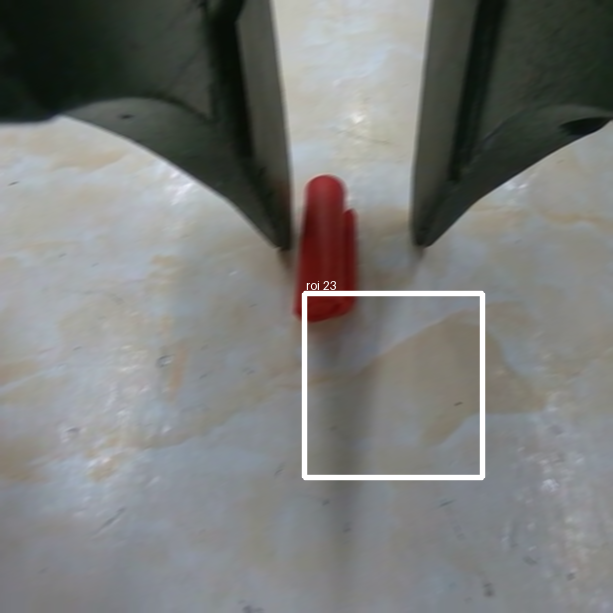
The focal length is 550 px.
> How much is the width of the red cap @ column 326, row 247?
That'd be about 14 millimeters.
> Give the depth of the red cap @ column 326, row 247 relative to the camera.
Roughly 140 millimeters.
